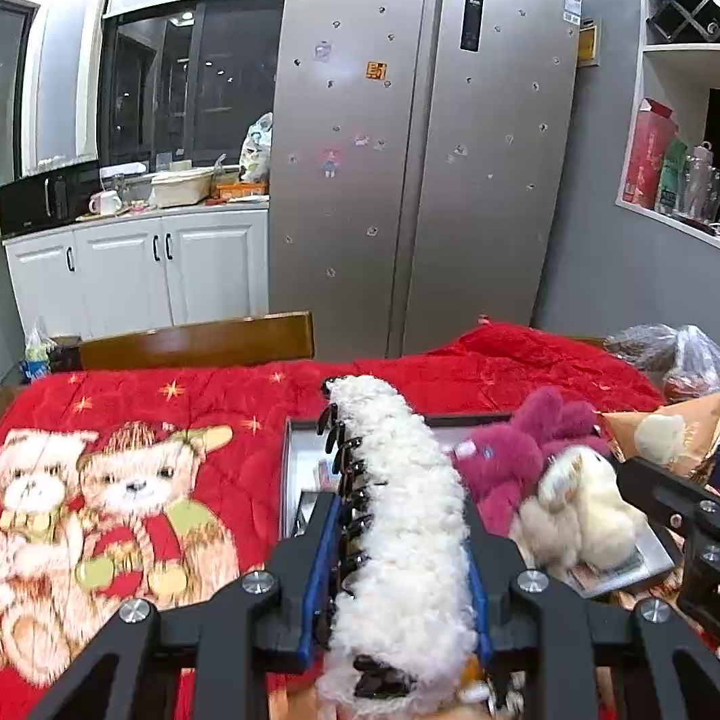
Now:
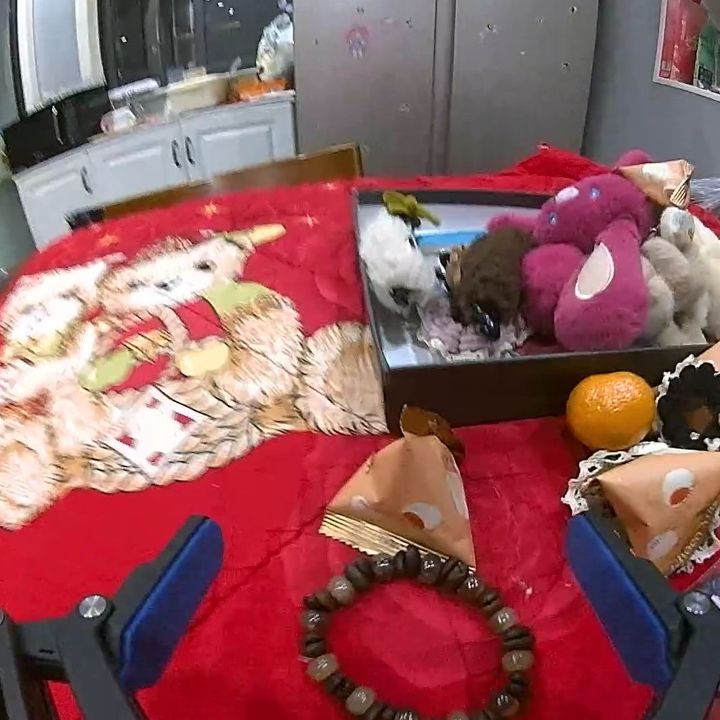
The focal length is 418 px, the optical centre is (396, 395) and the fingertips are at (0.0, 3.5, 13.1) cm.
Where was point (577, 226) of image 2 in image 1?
[468, 488]
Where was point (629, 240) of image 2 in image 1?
[506, 508]
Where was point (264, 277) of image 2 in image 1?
[212, 499]
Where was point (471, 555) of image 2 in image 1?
out of view
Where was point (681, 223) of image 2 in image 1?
[557, 490]
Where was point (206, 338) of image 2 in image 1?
[169, 560]
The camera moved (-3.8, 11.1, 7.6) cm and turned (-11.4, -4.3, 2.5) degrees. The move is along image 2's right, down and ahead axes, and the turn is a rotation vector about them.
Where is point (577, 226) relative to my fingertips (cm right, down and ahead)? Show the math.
Match in image 1: (468, 488)
Lens distortion: too large to triangulate
Estimated depth ≈ 23.1 cm
Right of the camera ≈ 11.5 cm
Down from the camera ≈ -10.7 cm
Offset = (right, down, depth) - fingertips = (11.5, -10.7, 23.1) - (0.0, 3.5, 13.1) = (11.5, -14.2, 10.0) cm
If I closed now, would that point be between the fingertips? no
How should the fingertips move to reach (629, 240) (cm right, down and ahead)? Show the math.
Match in image 1: (506, 508)
Lens distortion: too large to triangulate
Estimated depth ≈ 19.7 cm
Right of the camera ≈ 13.2 cm
Down from the camera ≈ -8.7 cm
Offset = (right, down, depth) - fingertips = (13.2, -8.7, 19.7) - (0.0, 3.5, 13.1) = (13.2, -12.2, 6.6) cm
If I closed now, would that point be between the fingertips? no
